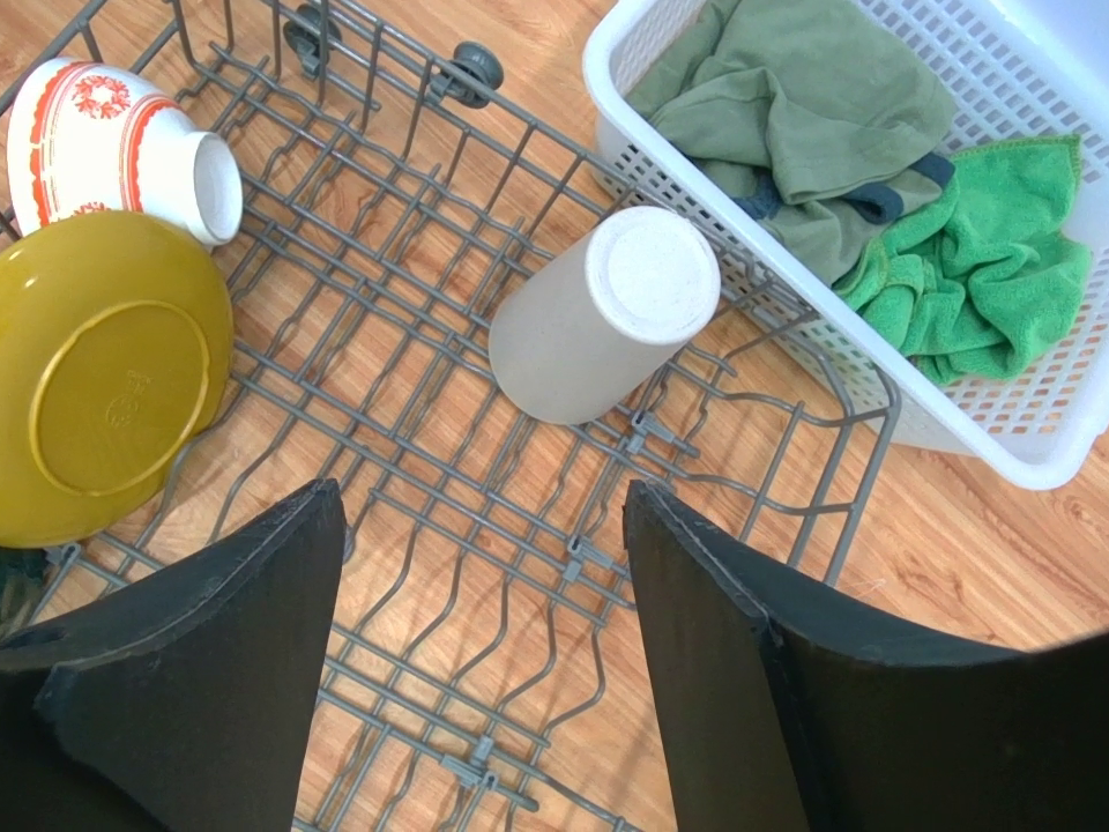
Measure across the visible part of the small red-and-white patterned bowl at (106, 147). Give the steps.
Real size ≈ 9.1 cm
Opposite edges: (7, 143), (233, 158)
Size in pixels = √((233 - 7)² + (158 - 143)²) = 226 px
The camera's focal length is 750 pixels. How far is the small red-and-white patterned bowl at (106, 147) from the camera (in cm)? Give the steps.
Distance from the camera = focal length × real size / size in pixels = 750 × 9.1 / 226 = 30.2 cm
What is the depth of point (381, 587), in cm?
39.6
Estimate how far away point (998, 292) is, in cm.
45.4
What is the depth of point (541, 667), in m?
0.408
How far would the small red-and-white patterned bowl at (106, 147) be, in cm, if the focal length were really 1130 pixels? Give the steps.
Distance from the camera = focal length × real size / size in pixels = 1130 × 9.1 / 226 = 45.5 cm
